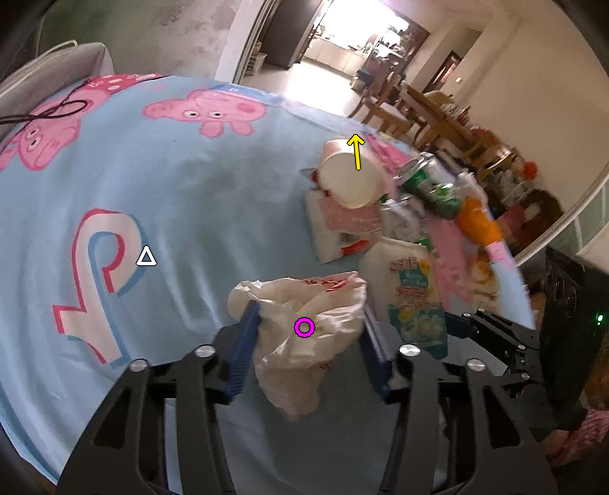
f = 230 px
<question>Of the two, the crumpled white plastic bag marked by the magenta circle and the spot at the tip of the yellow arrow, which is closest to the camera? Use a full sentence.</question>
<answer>Of the spot at the tip of the yellow arrow and the crumpled white plastic bag marked by the magenta circle, the one nearer the lens is the crumpled white plastic bag marked by the magenta circle.</answer>
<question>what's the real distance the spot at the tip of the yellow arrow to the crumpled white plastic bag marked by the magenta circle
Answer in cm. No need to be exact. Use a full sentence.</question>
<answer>Measured point to point, the spot at the tip of the yellow arrow and the crumpled white plastic bag marked by the magenta circle are 37 centimeters apart.</answer>
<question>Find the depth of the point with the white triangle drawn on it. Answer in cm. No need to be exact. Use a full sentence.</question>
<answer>The distance between the camera and the point with the white triangle drawn on it comes out to 13 centimeters.</answer>
